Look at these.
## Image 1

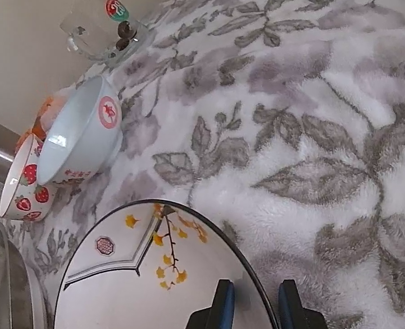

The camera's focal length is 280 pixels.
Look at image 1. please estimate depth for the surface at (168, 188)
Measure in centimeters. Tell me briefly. I'd say 18.7 centimetres.
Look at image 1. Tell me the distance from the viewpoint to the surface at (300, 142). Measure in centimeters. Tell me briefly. The depth is 14.3 centimetres.
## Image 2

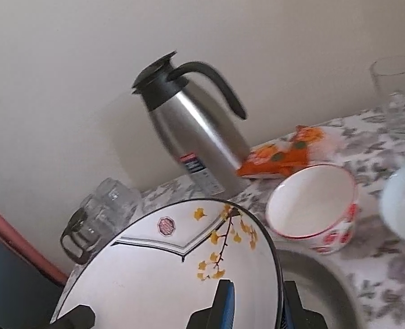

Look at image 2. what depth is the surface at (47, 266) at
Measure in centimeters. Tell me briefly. 142.4 centimetres from the camera.
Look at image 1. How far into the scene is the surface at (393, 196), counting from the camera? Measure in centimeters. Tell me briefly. That's 10.1 centimetres.
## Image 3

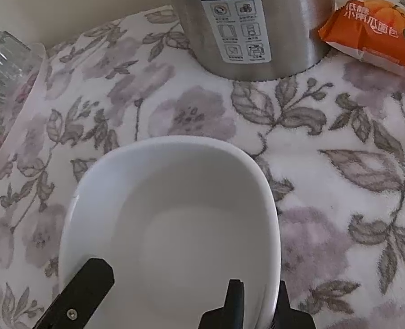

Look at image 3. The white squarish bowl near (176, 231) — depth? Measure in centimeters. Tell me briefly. Roughly 16.8 centimetres from the viewpoint.
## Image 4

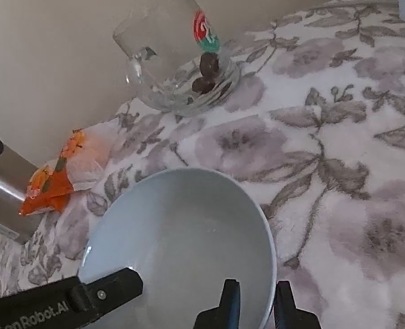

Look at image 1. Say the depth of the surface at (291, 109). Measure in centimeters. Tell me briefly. It's 15.7 centimetres away.
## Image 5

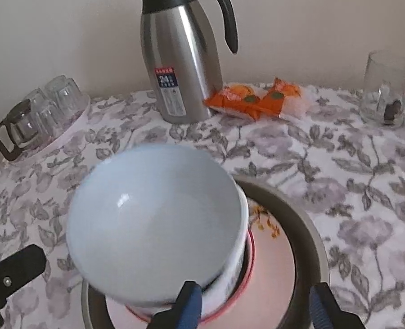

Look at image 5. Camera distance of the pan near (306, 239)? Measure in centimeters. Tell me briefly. Estimated at 22.2 centimetres.
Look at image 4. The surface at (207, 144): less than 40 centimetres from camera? yes
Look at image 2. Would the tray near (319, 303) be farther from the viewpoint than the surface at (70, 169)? no
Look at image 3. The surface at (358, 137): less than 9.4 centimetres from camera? no
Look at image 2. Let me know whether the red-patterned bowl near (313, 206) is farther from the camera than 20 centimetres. yes
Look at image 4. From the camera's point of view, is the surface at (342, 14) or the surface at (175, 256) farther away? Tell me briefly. It's the surface at (342, 14).
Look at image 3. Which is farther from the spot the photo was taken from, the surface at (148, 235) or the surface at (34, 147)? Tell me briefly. The surface at (34, 147) is the more distant one.
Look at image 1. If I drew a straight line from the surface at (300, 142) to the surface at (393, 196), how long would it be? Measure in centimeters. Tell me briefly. Around 5.9 centimetres.
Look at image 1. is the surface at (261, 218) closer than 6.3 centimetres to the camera no
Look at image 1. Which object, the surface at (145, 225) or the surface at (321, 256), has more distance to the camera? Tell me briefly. The farther one is the surface at (145, 225).
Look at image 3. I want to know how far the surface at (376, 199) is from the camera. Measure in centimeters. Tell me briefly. Estimated at 14.3 centimetres.
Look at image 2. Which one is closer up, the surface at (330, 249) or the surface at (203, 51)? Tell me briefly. The surface at (330, 249) is closest.
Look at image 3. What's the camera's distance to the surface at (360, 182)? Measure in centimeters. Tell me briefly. It's 15.0 centimetres away.
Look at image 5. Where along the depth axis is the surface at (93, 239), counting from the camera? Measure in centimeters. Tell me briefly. Roughly 16.3 centimetres from the viewpoint.
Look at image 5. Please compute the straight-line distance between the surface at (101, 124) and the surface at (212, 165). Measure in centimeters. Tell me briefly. It comes to 47.6 centimetres.
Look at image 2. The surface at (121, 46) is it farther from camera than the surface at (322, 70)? yes
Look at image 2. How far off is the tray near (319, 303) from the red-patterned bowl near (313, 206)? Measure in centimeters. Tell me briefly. It's about 16.0 centimetres.
